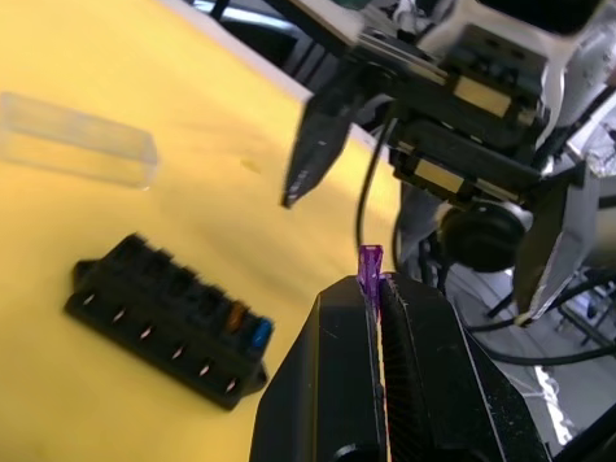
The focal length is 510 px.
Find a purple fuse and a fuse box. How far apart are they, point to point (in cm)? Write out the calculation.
Purple fuse: at (368, 261), depth ≈ 10.1 cm
Fuse box: at (164, 318), depth ≈ 23.1 cm
Difference across the image ≈ 8.5 cm
Depth difference = 23.1 - 10.1 = 13.0 cm
Total distance = sqrt(difference across the image^2 + depth difference^2) = sqrt(8.5^2 + 13.0^2) = 15.5 cm
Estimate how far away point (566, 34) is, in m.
0.163
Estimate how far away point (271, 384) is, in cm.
6.9
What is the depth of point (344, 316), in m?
0.075
